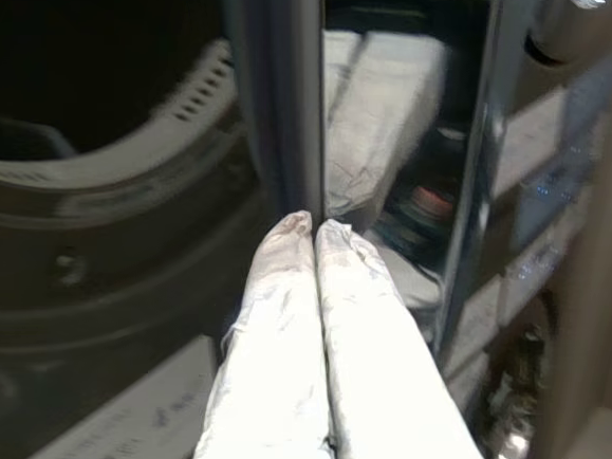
### what depth is the spot at 202,316 at
Give it in cm. Tell me briefly.
The camera is 50.4 centimeters from the spot at 202,316.

### what depth is the spot at 76,368 at
Give it in cm. Tell me briefly.
The camera is 41.0 centimeters from the spot at 76,368.

### what depth is the spot at 175,348 at
Give it in cm. Tell me briefly.
The camera is 48.8 centimeters from the spot at 175,348.

### what depth is the spot at 125,108 at
Give it in cm. Tell me briefly.
The camera is 40.4 centimeters from the spot at 125,108.

